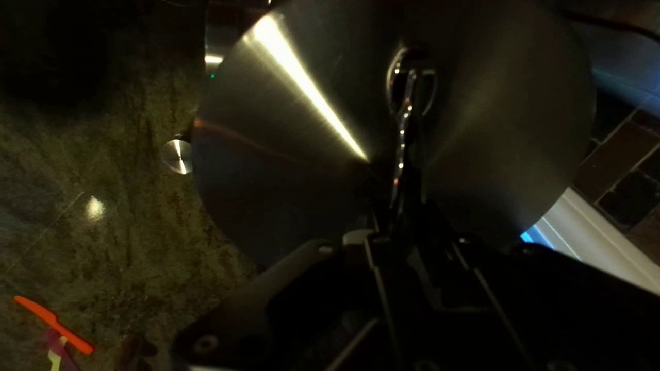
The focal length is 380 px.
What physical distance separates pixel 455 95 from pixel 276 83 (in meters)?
0.08

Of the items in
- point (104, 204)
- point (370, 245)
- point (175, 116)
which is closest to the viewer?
point (370, 245)

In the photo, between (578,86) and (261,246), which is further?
(261,246)

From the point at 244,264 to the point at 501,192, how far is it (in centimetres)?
53.9

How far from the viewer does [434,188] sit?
0.609ft

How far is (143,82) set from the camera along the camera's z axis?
488 mm

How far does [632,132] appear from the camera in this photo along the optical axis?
362 millimetres

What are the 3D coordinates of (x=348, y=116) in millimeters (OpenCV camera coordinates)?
(6, -30, 164)

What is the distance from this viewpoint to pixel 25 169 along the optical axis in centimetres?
53.7

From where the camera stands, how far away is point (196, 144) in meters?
0.17

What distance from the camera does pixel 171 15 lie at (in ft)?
1.48

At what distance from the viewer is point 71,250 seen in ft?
2.02

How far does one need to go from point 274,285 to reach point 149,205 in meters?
0.55

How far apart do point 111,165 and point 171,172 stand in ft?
0.27

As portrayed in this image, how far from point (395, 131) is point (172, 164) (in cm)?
35.2

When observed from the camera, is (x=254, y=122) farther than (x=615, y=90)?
No

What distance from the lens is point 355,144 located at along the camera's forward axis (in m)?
0.17

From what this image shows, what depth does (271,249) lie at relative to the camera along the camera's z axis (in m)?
0.20

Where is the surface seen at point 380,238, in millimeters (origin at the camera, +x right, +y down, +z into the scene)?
(16, 18, 128)

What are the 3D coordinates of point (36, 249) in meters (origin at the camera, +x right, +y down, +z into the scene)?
(-0.478, 0.102, 0.608)

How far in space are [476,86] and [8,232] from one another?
71.7 centimetres

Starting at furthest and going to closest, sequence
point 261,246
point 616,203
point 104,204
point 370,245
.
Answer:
point 104,204 > point 616,203 > point 261,246 > point 370,245

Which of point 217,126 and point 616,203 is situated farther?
point 616,203
